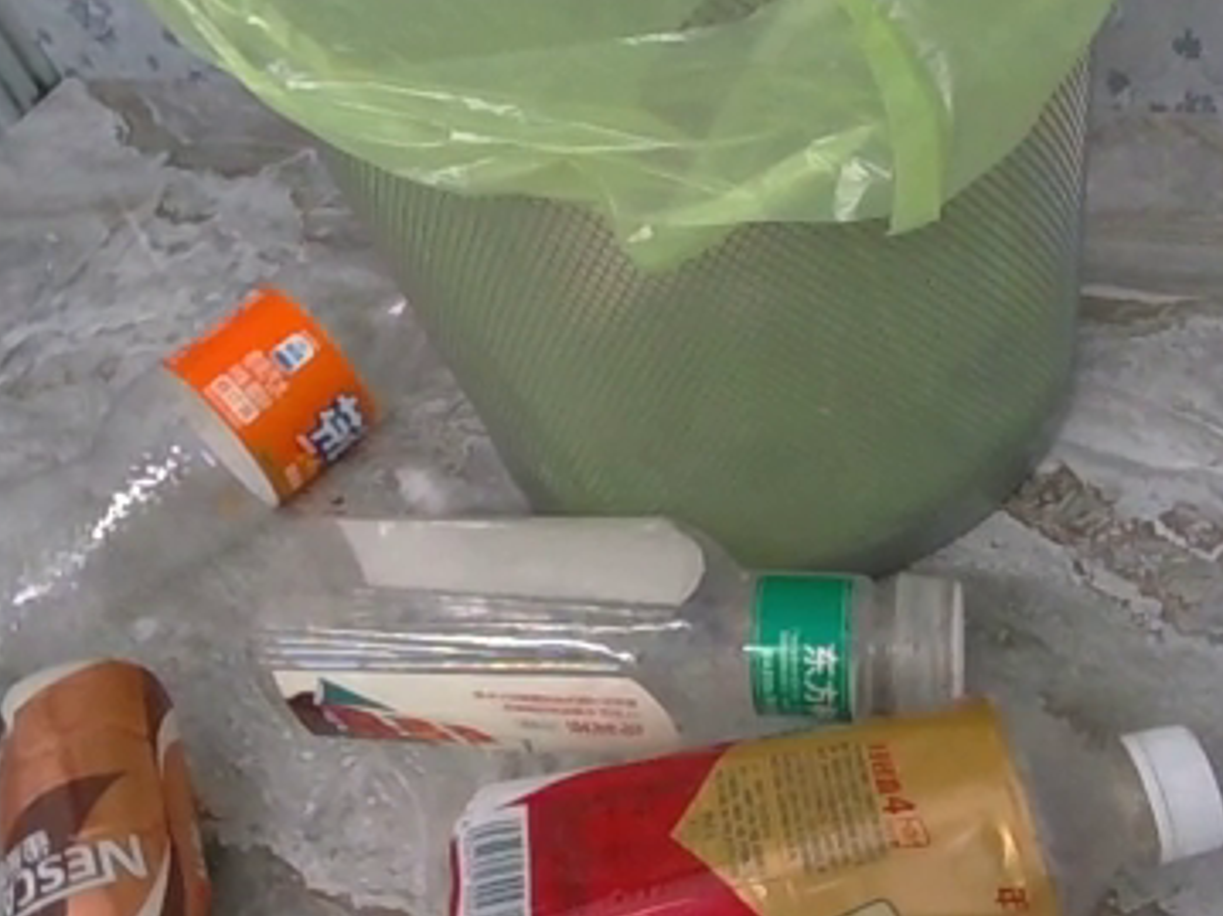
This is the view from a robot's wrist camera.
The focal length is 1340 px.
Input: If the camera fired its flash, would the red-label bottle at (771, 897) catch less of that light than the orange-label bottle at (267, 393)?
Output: No
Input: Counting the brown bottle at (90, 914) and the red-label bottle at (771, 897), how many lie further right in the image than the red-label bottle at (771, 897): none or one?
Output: None
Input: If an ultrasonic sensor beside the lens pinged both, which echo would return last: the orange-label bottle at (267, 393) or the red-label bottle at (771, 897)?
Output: The orange-label bottle
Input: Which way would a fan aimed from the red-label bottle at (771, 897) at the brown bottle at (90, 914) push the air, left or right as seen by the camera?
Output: Left
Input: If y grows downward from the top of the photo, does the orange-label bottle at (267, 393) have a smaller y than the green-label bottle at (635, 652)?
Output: Yes
